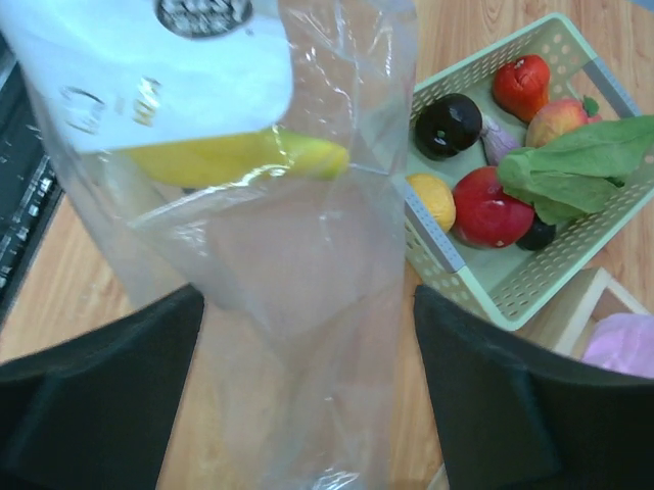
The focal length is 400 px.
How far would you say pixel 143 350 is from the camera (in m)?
0.097

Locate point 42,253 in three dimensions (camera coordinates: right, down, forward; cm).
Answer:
(-21.8, 0.9, 30.5)

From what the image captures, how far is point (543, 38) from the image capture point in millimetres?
430

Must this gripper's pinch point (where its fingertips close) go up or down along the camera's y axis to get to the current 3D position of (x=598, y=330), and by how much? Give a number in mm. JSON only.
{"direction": "down", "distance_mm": 28}

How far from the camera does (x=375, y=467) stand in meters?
0.334

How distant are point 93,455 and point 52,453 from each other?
1.2 cm

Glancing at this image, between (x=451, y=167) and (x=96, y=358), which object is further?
(x=451, y=167)

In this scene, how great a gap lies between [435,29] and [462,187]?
23.2 cm

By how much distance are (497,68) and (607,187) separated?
0.591 feet

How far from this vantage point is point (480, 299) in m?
0.307

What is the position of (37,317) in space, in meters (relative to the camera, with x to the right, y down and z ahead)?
(-0.214, 0.057, 0.293)

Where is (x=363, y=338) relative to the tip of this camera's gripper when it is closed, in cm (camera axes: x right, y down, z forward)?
(4.2, 6.7, 20.9)

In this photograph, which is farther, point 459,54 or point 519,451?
point 459,54

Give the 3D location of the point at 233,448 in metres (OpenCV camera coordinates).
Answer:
(-0.071, 0.161, 0.308)

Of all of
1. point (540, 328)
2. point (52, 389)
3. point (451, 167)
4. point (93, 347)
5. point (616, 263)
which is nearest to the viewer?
point (52, 389)

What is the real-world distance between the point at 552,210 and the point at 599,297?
10.1cm

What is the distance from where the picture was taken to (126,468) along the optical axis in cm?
8.9

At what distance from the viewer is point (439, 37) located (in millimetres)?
477

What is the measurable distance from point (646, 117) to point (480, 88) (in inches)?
6.59

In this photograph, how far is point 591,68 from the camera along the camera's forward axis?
0.417 metres

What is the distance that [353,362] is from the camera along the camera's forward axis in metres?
0.351

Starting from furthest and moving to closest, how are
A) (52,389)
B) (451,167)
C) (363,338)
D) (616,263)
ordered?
(616,263) > (451,167) > (363,338) > (52,389)

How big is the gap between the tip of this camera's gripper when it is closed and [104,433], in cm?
8.1

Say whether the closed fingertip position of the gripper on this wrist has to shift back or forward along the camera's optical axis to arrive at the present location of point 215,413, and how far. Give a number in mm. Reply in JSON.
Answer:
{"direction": "forward", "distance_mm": 161}

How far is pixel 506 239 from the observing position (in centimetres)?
36.1

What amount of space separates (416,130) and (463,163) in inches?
2.67

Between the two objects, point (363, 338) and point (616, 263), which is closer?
point (363, 338)
